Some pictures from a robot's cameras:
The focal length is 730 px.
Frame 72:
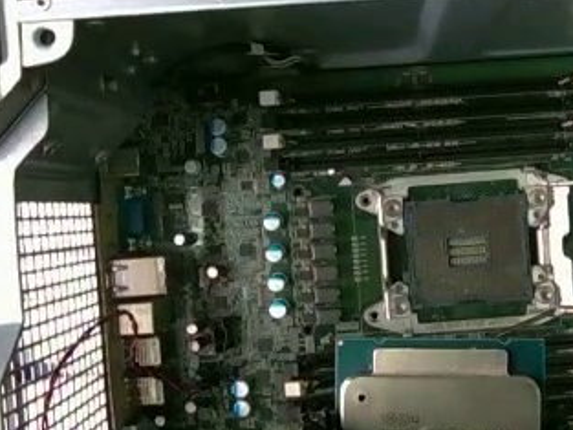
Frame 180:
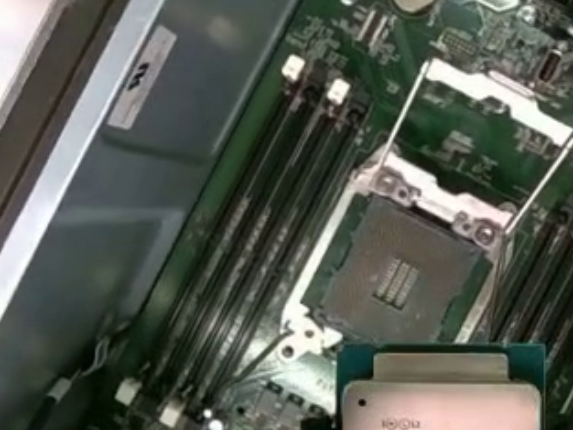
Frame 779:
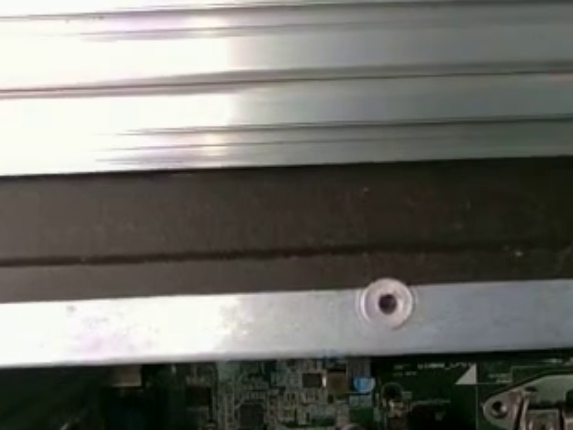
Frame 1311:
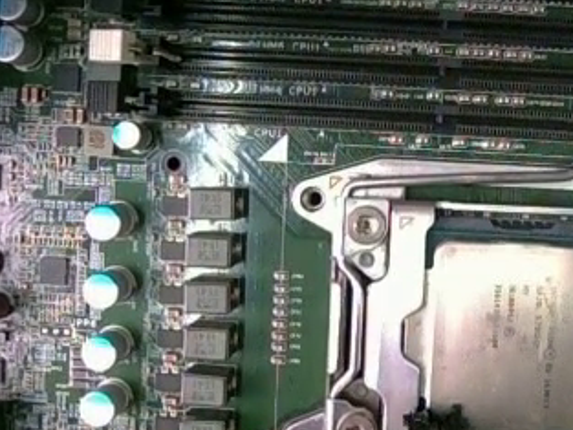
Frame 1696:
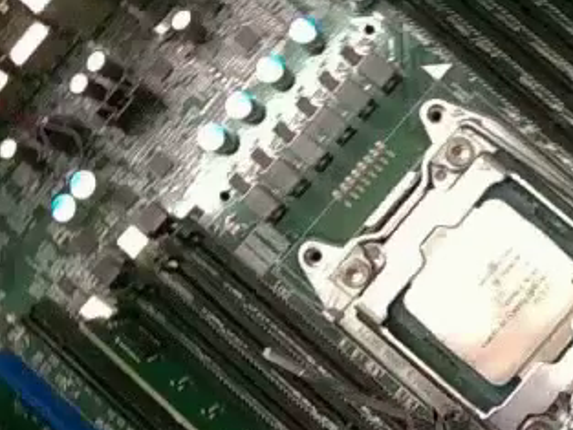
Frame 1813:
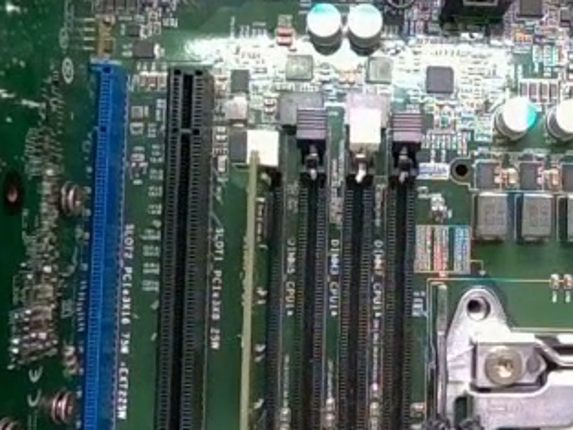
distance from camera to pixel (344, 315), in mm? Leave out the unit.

167

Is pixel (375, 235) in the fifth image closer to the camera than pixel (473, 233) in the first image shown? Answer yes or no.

yes

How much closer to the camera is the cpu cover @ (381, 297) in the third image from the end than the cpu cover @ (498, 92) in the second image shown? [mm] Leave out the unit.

91

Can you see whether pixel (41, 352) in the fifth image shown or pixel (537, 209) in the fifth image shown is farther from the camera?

pixel (41, 352) in the fifth image shown

